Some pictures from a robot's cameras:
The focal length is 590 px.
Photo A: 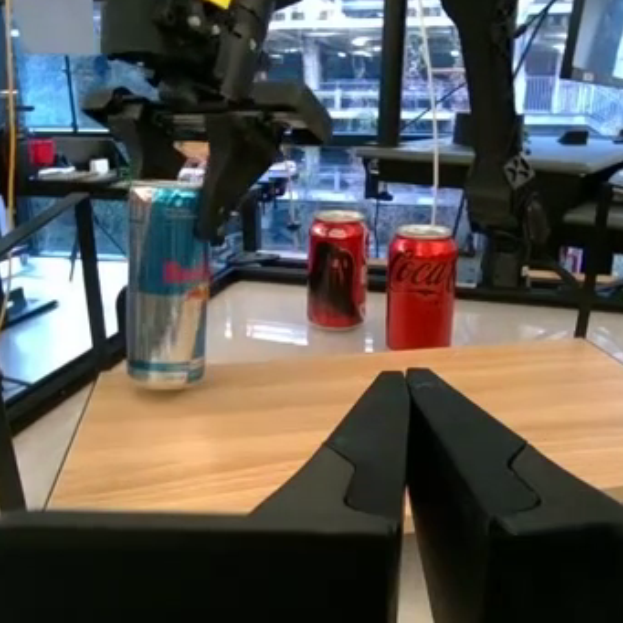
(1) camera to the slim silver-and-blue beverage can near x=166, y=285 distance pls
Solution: roughly 14.6 inches
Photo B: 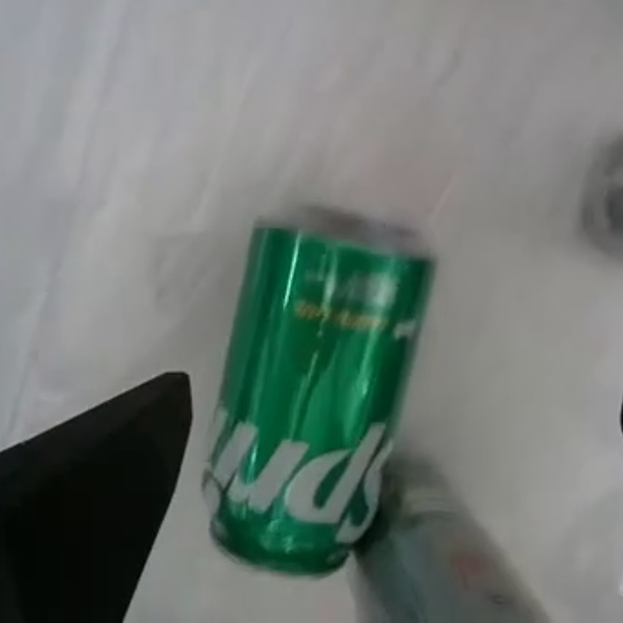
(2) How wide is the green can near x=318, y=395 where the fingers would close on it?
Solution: roughly 2.2 inches
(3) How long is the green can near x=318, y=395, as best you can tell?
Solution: roughly 4.3 inches
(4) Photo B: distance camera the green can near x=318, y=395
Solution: roughly 7.1 inches
